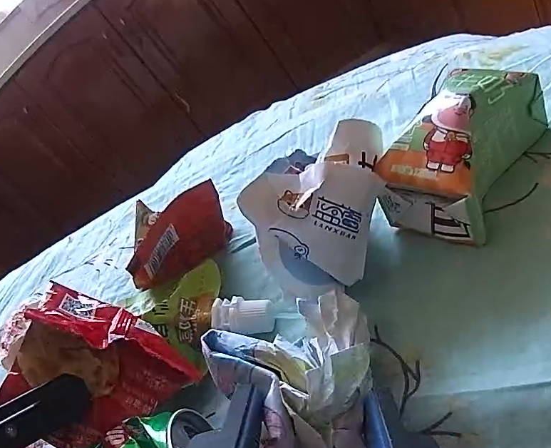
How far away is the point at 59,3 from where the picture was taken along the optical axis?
4.976 ft

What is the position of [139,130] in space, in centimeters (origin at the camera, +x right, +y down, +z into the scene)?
(-45.5, -32.1, 140.2)

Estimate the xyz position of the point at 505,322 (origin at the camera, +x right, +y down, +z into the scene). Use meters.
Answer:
(0.077, 0.031, 0.130)

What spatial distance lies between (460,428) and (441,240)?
0.080 m

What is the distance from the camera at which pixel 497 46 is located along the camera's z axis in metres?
0.240

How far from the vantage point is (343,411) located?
0.108 metres

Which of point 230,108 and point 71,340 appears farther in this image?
point 230,108

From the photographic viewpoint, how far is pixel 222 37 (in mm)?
1322

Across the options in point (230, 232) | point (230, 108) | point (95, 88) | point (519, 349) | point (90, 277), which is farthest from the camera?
point (230, 108)

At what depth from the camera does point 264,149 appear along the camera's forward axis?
31.9 cm

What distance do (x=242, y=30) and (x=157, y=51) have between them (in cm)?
27.7

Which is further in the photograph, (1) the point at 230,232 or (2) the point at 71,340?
(1) the point at 230,232

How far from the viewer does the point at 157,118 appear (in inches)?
55.07

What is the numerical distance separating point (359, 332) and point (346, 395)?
27mm

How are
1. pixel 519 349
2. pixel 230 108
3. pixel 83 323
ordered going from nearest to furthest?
pixel 519 349
pixel 83 323
pixel 230 108

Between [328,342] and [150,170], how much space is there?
1439 mm

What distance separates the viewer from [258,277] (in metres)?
0.223

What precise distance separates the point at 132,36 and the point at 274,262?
1.322 metres

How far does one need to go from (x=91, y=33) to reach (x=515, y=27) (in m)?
1.166

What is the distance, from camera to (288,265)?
0.543 ft

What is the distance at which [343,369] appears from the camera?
113 millimetres

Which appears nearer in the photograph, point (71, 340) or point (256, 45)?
point (71, 340)

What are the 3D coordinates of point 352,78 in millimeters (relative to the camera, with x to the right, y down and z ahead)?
(81, -161, 460)
